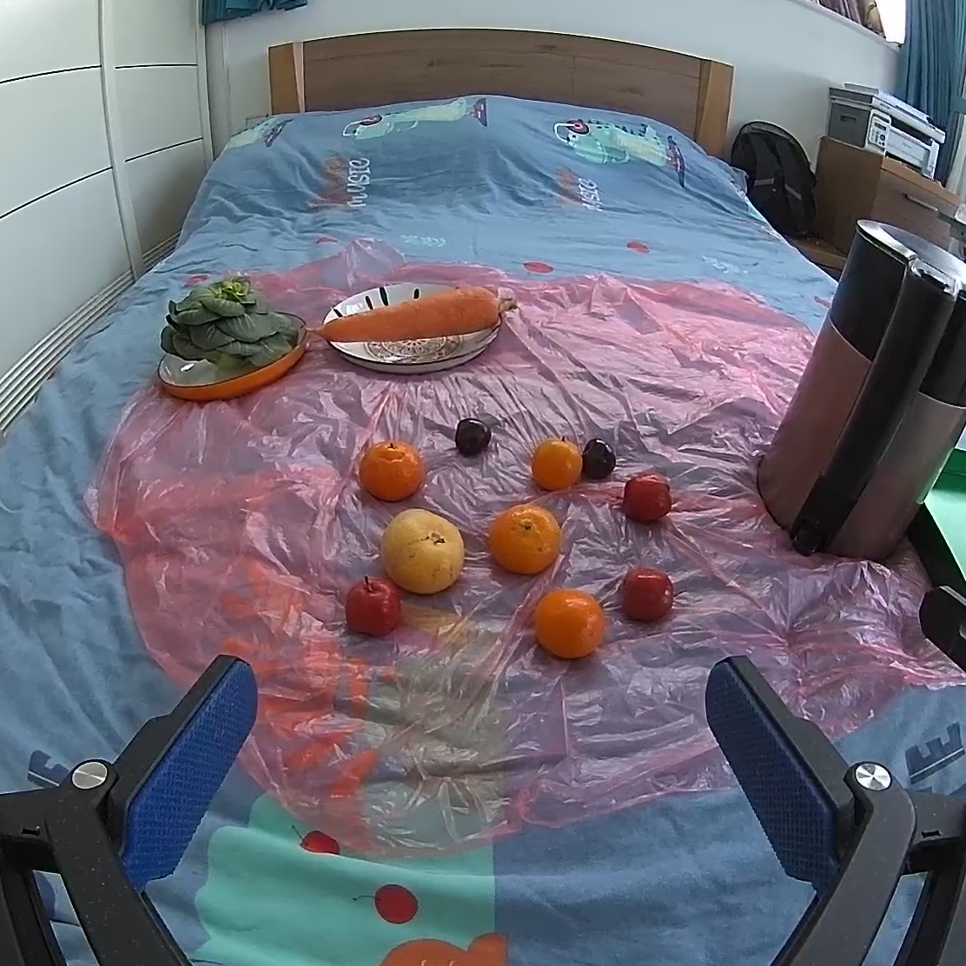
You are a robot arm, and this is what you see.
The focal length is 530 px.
<question>Suppose a depth sensor's output is colored so far things are bright and near things are dark. Which of the yellow pear or the carrot shows up brighter?</question>
<answer>the carrot</answer>
<question>Cutting away the image from the bottom up, is the yellow pear gone before the carrot?</question>
<answer>yes</answer>
<question>If a function returns true when its first argument is farther from the camera, does `check(the yellow pear, the carrot)` return true?</question>
<answer>no</answer>
